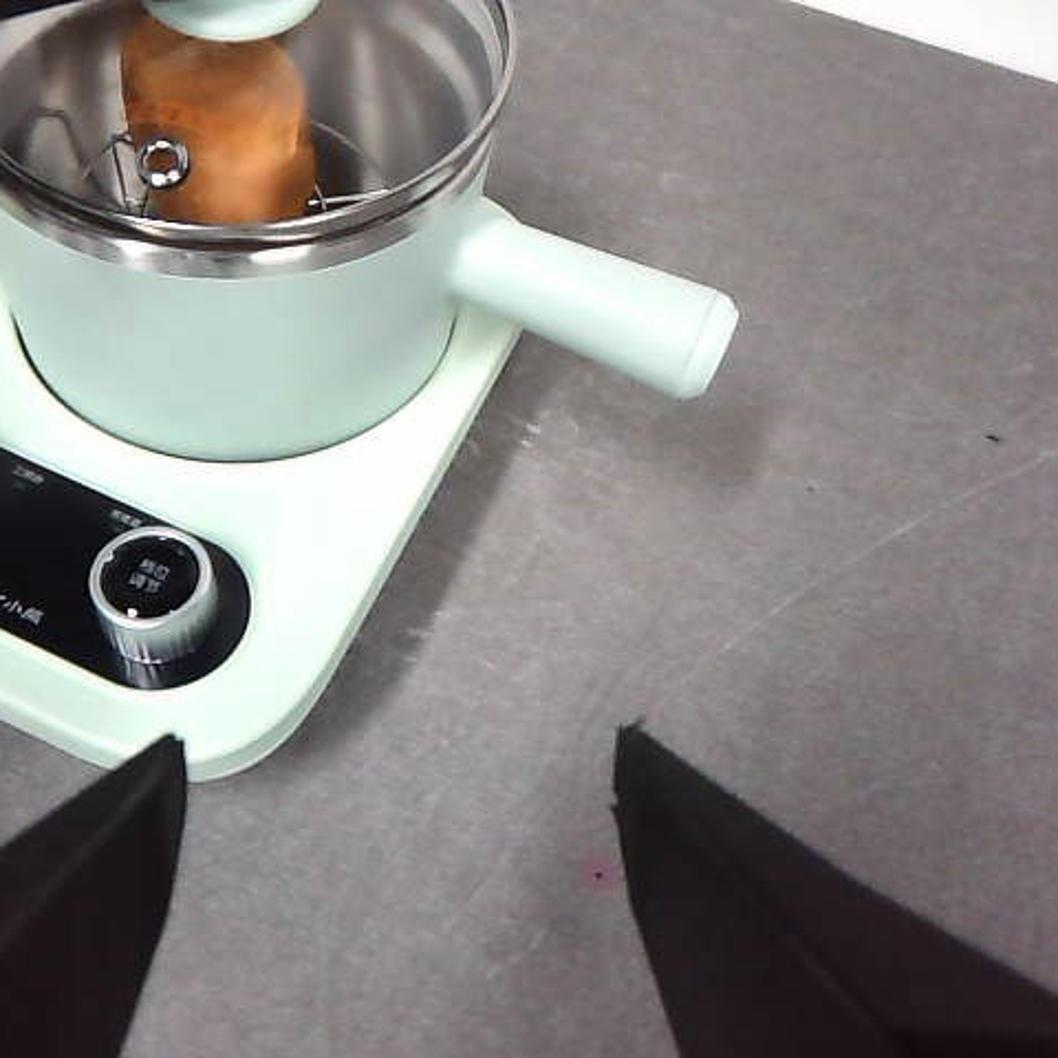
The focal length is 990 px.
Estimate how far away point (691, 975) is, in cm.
9.8
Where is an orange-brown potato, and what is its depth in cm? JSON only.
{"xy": [217, 113], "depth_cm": 27.3}
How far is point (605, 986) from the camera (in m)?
0.295
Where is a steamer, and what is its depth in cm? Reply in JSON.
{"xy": [252, 309], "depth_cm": 26.1}
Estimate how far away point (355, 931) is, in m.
0.298
